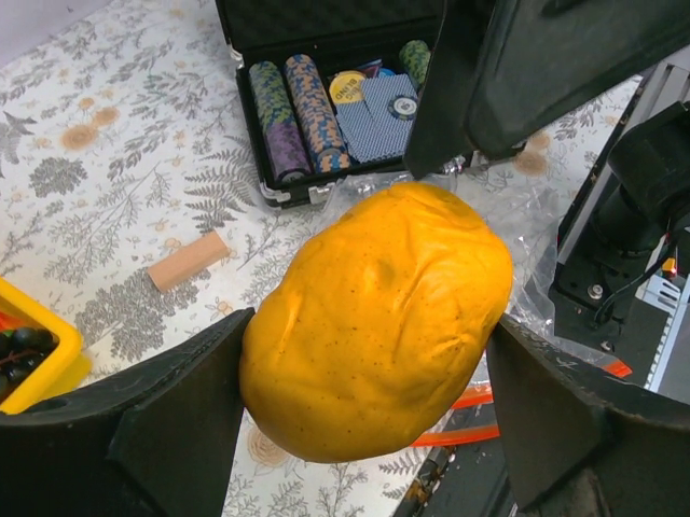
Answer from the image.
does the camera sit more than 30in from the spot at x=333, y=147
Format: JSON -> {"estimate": false}
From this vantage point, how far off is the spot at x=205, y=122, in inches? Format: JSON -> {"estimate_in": 22.6}
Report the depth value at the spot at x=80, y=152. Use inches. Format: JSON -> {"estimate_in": 21.9}
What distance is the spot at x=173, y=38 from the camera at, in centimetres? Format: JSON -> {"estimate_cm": 65.7}
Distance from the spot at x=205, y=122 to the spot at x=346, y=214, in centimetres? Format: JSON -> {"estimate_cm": 49.4}
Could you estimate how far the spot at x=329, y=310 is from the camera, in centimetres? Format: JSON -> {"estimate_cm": 11.5}
